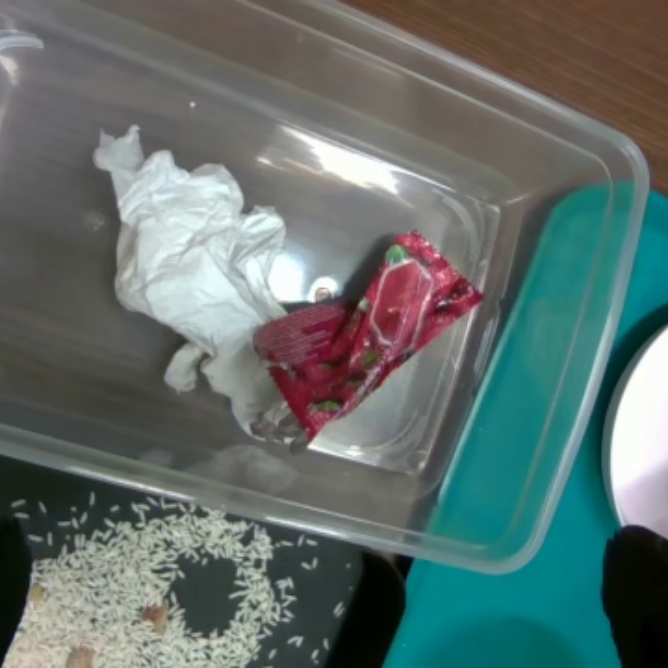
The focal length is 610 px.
<question>Compute the distance between the fingertips and the red wrapper.</question>
<answer>Approximately 20.0 cm.</answer>
<question>Left or right of the claw is the white tissue?</question>
<answer>Should be left.</answer>
<question>How much approach distance remains between the fingertips and the white tissue?</question>
<answer>18.0 cm.</answer>
